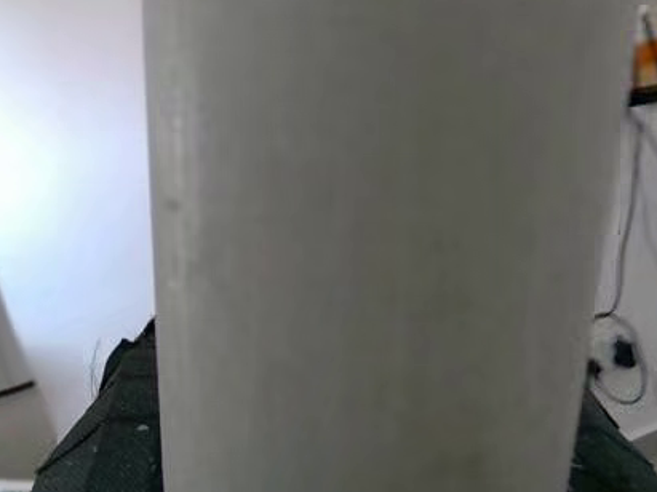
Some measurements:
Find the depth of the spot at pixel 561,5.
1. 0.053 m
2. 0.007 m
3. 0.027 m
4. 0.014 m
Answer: 1
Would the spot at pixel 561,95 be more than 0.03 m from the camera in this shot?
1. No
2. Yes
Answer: 2
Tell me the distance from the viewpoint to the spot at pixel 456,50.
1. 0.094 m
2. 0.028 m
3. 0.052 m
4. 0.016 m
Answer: 3
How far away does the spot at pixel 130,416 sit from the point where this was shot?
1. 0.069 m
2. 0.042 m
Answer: 1
